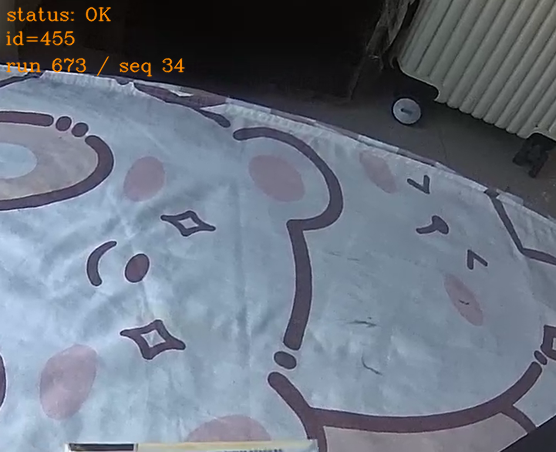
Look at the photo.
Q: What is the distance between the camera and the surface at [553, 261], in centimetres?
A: 53 cm.
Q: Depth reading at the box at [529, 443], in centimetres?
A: 32 cm.
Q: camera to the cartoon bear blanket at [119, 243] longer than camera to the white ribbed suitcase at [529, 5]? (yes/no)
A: No.
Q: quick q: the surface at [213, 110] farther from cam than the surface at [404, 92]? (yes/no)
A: No.
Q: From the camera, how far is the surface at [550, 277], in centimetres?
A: 51 cm.
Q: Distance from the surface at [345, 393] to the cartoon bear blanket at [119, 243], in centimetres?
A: 17 cm.
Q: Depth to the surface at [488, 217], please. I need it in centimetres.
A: 53 cm.
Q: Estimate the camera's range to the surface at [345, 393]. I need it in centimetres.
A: 35 cm.
